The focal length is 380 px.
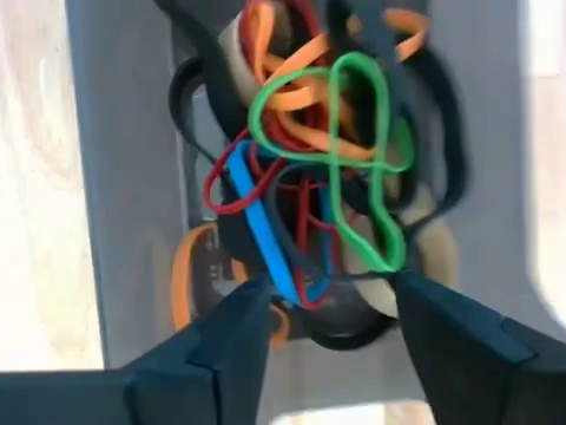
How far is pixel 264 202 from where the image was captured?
13.7 cm

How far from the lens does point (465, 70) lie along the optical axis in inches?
7.18

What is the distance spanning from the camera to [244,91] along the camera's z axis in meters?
0.152

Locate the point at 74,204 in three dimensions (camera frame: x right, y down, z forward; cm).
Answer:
(-9.3, -0.3, 17.4)

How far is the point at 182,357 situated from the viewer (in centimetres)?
6.2

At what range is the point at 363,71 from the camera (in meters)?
0.137

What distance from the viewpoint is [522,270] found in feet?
0.620

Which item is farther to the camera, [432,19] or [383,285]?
[432,19]

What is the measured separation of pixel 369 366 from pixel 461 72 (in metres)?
0.150

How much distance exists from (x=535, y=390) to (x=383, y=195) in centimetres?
10.5

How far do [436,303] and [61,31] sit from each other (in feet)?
0.612

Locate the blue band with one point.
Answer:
[268,247]

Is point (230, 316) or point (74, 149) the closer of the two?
point (230, 316)

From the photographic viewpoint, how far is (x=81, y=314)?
176 millimetres

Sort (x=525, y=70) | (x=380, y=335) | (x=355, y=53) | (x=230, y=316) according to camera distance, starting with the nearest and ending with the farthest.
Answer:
(x=230, y=316) < (x=355, y=53) < (x=380, y=335) < (x=525, y=70)

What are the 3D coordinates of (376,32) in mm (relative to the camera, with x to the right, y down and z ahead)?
(34, -65, 136)

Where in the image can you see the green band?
[380, 241]

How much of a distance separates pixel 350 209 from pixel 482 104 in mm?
93

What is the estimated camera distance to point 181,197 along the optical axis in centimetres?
17.5
